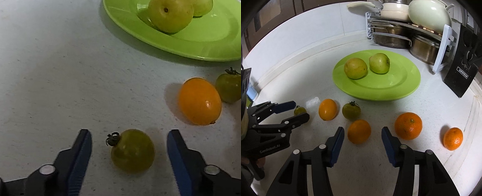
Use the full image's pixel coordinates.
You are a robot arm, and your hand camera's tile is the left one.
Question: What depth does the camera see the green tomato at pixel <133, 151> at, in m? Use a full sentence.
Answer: From the viewpoint of this photo, the green tomato at pixel <133, 151> is 0.110 meters away.

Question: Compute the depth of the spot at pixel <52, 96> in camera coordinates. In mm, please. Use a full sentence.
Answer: Along the camera's viewing axis, the spot at pixel <52, 96> is 158 millimeters out.

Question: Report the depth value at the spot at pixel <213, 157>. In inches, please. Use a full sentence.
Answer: The distance between the lens and the spot at pixel <213, 157> is 5.1 inches.

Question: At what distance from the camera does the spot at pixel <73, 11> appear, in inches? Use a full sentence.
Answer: Along the camera's viewing axis, the spot at pixel <73, 11> is 9.2 inches out.

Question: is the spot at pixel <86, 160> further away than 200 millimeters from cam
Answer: No

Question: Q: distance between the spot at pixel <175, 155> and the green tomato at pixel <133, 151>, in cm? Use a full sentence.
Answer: The distance from the spot at pixel <175, 155> to the green tomato at pixel <133, 151> is 2.6 centimeters.

